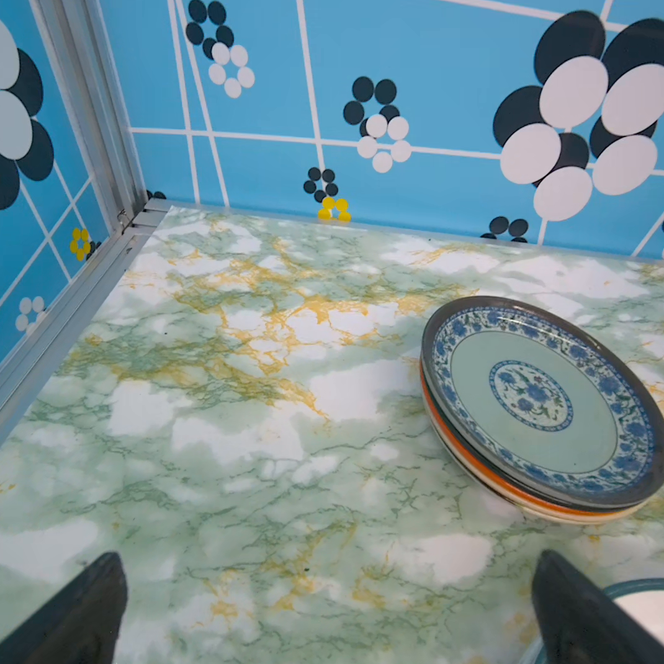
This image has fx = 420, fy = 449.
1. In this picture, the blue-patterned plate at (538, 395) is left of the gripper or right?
Right.
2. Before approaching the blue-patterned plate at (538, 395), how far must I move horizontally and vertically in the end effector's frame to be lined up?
14.1 cm right, then 6.5 cm down.
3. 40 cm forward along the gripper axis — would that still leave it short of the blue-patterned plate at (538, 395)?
No.
